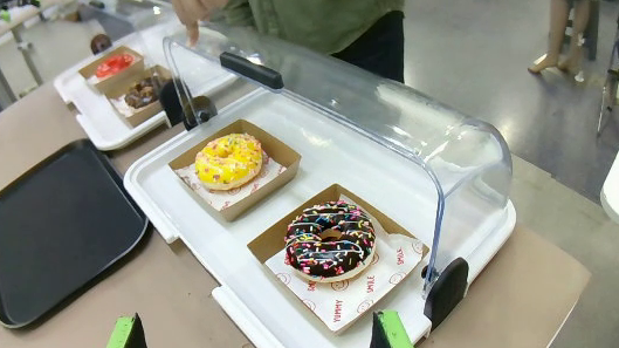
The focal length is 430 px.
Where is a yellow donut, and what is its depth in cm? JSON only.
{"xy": [231, 159], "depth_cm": 51.8}
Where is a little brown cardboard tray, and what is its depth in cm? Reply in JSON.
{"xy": [243, 197], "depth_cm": 51.3}
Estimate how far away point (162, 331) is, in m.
0.43
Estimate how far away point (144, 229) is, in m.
0.52
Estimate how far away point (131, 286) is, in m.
0.47
